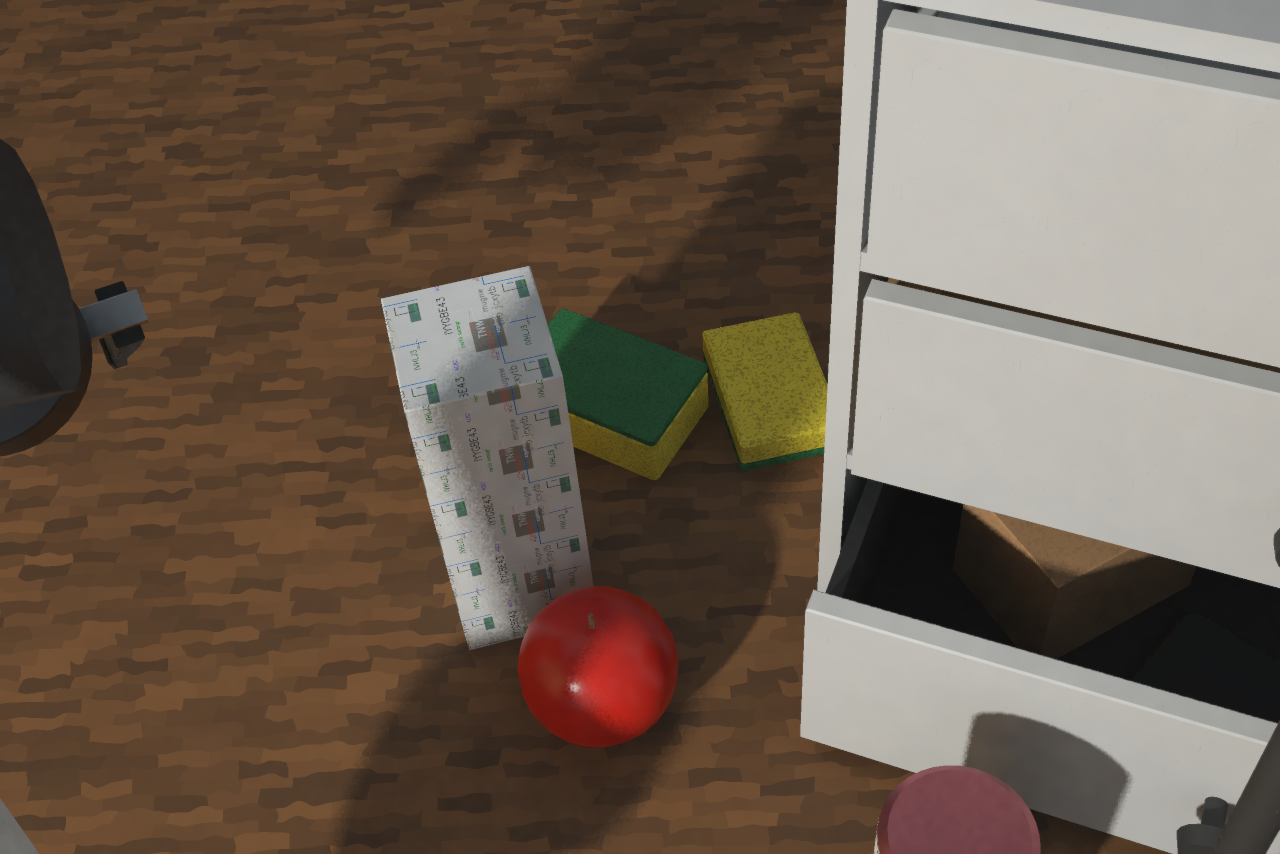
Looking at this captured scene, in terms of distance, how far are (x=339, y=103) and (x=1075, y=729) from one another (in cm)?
71.2

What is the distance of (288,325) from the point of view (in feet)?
3.360

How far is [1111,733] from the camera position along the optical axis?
699 millimetres

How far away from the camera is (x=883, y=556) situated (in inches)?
34.06

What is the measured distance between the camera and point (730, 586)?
0.881 meters

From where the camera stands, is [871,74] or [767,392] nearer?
[871,74]

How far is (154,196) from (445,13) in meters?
0.267

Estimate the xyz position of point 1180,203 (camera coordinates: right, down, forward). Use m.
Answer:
(0.187, -0.077, 0.556)

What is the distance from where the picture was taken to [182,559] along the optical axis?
0.914 metres

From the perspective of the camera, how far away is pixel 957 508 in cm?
88.8

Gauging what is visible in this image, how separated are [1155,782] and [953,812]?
4.52 inches

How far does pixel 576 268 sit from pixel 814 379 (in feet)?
0.628

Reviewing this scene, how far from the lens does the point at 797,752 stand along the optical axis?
816 millimetres

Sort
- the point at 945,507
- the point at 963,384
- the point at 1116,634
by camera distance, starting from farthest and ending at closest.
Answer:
the point at 945,507
the point at 1116,634
the point at 963,384

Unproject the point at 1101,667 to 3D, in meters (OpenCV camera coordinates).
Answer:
(0.236, 0.123, 0.820)

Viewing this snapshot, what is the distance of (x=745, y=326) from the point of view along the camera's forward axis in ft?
3.176

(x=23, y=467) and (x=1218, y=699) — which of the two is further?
(x=23, y=467)
